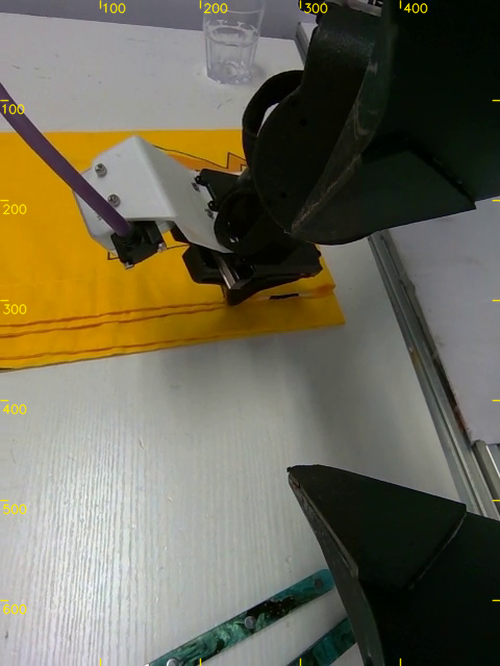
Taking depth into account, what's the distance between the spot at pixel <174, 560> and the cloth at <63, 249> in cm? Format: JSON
{"estimate_cm": 27.8}

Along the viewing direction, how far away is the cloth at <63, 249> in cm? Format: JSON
{"estimate_cm": 36.8}

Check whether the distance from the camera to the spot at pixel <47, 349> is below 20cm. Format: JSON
{"estimate": false}

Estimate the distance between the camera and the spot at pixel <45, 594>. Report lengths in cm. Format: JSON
{"estimate_cm": 23.2}

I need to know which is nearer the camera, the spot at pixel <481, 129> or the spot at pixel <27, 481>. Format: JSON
{"estimate": "spot at pixel <481, 129>"}

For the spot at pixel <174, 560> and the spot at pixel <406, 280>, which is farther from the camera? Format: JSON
{"estimate": "spot at pixel <406, 280>"}

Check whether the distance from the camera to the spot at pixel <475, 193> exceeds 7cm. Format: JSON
{"estimate": true}

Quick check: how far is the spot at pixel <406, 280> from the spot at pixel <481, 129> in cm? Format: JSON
{"estimate_cm": 34.9}

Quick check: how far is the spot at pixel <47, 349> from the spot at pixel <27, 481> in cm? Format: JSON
{"estimate_cm": 9.9}

